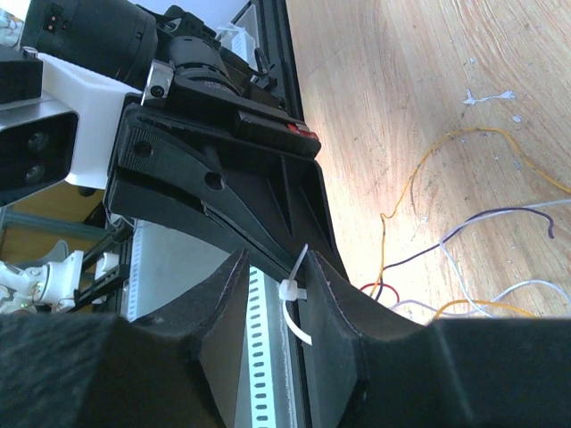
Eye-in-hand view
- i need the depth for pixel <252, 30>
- The camera is 62.4 cm from pixel <252, 30>.
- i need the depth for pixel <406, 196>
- The camera is 32.9 cm from pixel <406, 196>.
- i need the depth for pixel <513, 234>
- The camera is 25.8 cm from pixel <513, 234>.
